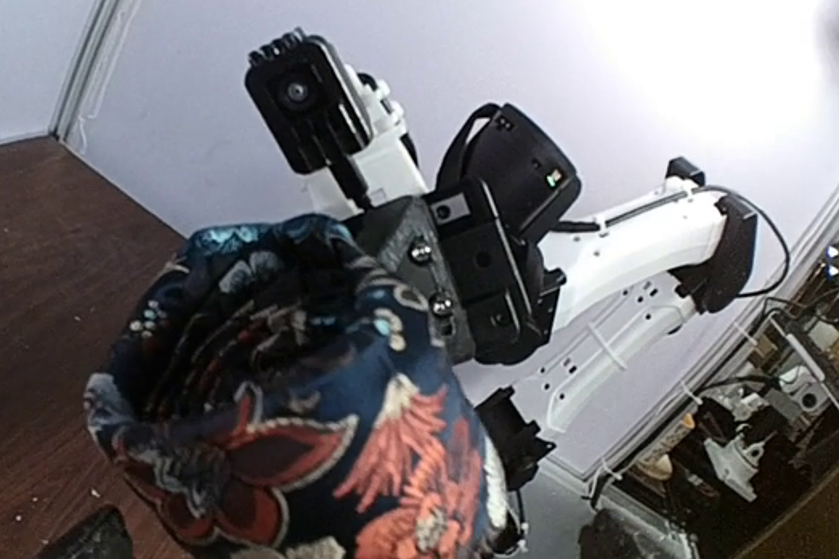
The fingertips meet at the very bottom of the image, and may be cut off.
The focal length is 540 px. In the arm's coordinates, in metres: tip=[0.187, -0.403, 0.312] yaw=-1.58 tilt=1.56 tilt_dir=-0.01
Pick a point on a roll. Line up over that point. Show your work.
Roll: pixel (307, 428)
Where the gripper would land: (357, 547)
Offset right in the picture ~ -0.025 m
Offset up in the picture ~ -0.008 m, after correcting for the viewing angle (in raw pixels, the point is above the landing spot)
Picture right, in the arm's axes = (cos(yaw), sin(yaw)) = (cos(-1.58), sin(-1.58)) = (-0.009, -1.000)
Picture up, in the arm's axes = (-sin(yaw), cos(yaw)) = (1.000, -0.009)
Move = offset right * picture right + offset up * picture up = -0.025 * (-0.009, -1.000) + (-0.008) * (1.000, -0.009) = (-0.008, 0.025) m
New position = tip + move = (0.187, -0.403) + (-0.008, 0.025) = (0.179, -0.378) m
Length of the move = sqrt((-0.008)**2 + 0.025**2) = 0.026 m
Lined up to begin with (within 0.02 m)? 0.026 >= 0.02, so no
